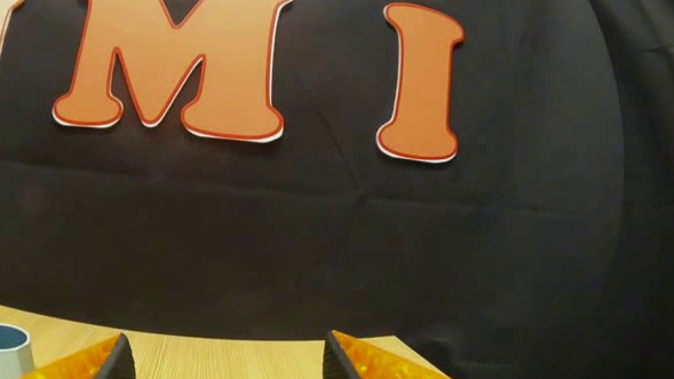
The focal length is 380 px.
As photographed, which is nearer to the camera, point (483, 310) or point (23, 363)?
point (23, 363)

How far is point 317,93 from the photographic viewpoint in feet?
1.71

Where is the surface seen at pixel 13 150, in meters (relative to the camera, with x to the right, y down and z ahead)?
(-0.497, -0.071, 0.407)

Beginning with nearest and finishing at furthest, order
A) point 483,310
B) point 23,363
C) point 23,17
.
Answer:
1. point 23,363
2. point 23,17
3. point 483,310

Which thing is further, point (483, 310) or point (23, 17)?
point (483, 310)

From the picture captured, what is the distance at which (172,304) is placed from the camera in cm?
50.7

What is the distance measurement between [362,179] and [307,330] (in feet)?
0.96

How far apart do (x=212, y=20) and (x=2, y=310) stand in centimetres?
67.1

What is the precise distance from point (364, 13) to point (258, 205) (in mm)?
386

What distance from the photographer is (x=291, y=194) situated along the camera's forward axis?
1.739ft

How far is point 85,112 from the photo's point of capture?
0.43m

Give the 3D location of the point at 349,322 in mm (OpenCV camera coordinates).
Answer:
(34, 253, 593)

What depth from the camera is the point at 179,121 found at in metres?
0.48

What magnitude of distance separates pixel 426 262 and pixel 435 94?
309mm

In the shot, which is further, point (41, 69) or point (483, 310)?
point (483, 310)

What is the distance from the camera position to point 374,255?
0.58 m

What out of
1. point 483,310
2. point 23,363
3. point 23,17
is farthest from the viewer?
point 483,310

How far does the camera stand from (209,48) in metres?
0.47

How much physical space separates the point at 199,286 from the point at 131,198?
18.6 cm

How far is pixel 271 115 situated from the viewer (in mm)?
506

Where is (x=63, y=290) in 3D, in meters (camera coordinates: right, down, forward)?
(-0.429, 0.196, 0.454)

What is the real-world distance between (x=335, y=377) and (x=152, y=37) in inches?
21.14

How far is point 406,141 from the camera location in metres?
0.56
